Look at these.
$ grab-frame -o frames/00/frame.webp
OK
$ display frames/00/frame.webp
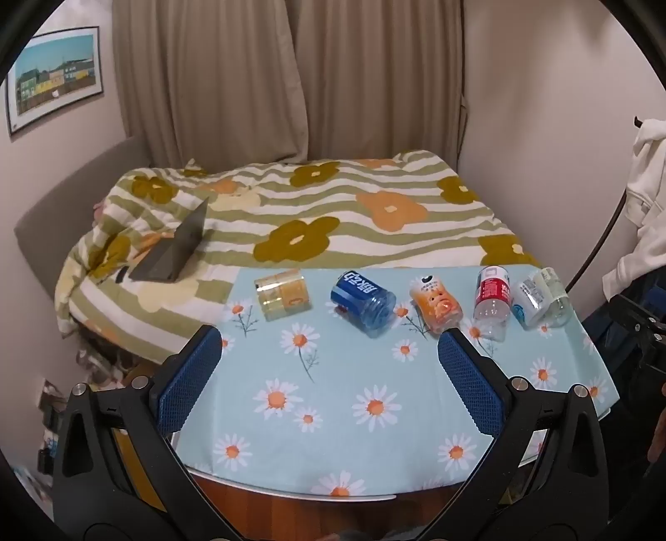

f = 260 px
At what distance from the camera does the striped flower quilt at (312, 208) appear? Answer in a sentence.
As far as I can tell, the striped flower quilt at (312, 208) is 101.7 centimetres from the camera.
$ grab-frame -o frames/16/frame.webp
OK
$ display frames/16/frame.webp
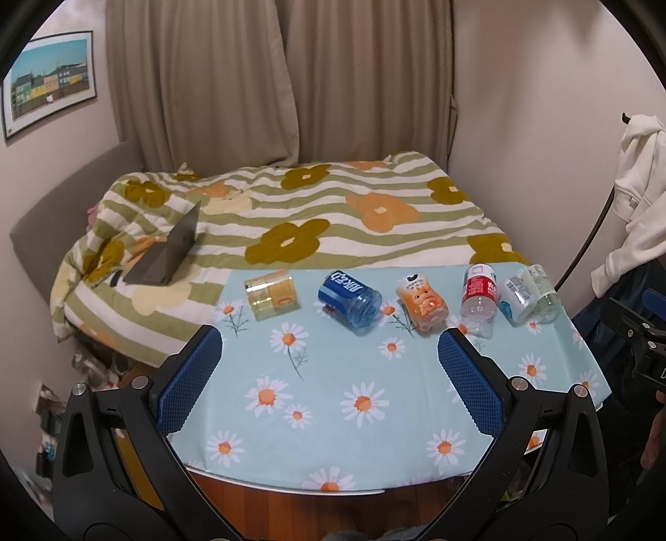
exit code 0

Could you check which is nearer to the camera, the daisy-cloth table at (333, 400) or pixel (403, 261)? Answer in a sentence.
In the depth comparison of the daisy-cloth table at (333, 400) and pixel (403, 261), the closer one is the daisy-cloth table at (333, 400).
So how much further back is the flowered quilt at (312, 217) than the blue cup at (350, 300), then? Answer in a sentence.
Behind the blue cup at (350, 300), at a greater camera distance, sits the flowered quilt at (312, 217), by 59.1 centimetres.
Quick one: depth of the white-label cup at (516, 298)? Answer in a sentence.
The camera is separated from the white-label cup at (516, 298) by 36.2 centimetres.
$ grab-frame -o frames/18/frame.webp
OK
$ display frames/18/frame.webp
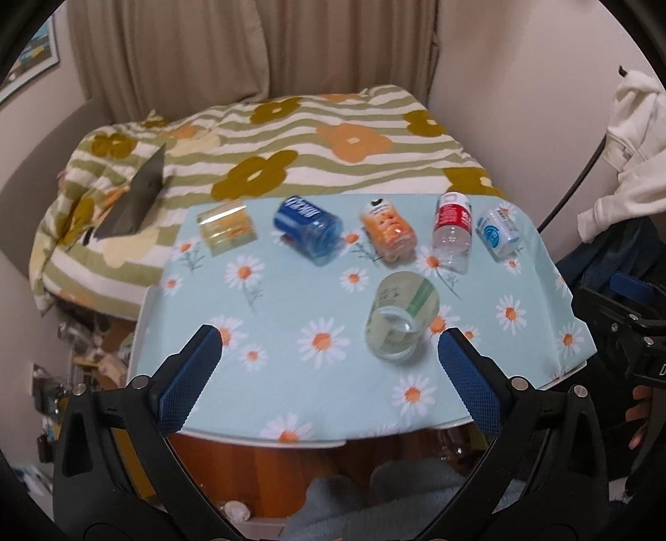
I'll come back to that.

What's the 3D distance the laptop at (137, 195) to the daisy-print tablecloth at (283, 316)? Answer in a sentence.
The 3D distance between the laptop at (137, 195) and the daisy-print tablecloth at (283, 316) comes to 67.6 centimetres.
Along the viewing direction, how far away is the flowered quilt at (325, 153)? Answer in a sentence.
From the lens, the flowered quilt at (325, 153) is about 83.9 centimetres away.
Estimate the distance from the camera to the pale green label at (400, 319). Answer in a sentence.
From the lens, the pale green label at (400, 319) is about 22.0 centimetres away.
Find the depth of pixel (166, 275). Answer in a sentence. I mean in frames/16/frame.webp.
Relative to the camera, pixel (166, 275) sits at a depth of 72.4 centimetres.
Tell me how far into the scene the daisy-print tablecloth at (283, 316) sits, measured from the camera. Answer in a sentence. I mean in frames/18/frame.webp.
The image puts the daisy-print tablecloth at (283, 316) at a depth of 33.0 centimetres.
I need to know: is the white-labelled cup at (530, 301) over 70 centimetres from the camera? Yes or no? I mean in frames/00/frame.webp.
No.
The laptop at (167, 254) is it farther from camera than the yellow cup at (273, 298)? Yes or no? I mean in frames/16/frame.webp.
Yes.
